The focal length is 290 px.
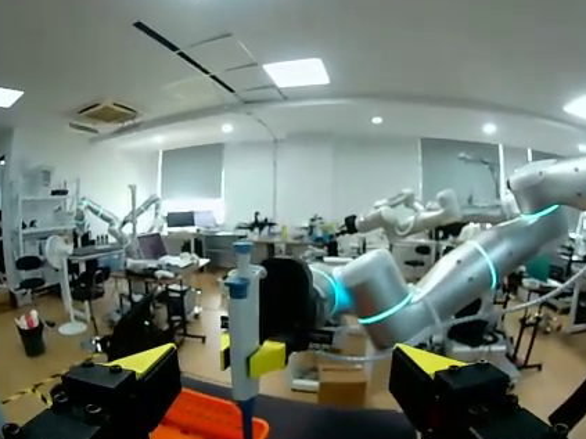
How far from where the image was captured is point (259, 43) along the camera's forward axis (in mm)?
2233

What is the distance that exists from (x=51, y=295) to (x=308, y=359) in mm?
3708

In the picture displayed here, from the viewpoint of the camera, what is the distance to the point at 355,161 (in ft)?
16.59

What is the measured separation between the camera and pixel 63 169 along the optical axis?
3805 millimetres

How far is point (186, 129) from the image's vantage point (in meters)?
4.48

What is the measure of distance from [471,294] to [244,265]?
42.3 cm

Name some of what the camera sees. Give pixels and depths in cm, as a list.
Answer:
- pipette [243,339]: 23.1 cm

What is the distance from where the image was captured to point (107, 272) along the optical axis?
2048 mm

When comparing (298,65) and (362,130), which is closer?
(298,65)

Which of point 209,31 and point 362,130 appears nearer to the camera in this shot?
point 209,31

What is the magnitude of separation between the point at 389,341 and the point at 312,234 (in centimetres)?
372.9

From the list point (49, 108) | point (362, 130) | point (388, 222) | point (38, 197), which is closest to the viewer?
point (388, 222)

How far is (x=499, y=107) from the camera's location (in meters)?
2.98

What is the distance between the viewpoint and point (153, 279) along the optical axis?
1.71 m

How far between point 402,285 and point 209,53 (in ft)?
8.77

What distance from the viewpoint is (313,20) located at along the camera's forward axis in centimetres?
188.5

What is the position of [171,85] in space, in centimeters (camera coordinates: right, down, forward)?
(-136.7, -156.3, 291.2)

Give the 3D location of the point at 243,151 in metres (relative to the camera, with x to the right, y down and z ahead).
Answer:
(-0.941, -1.304, 5.473)
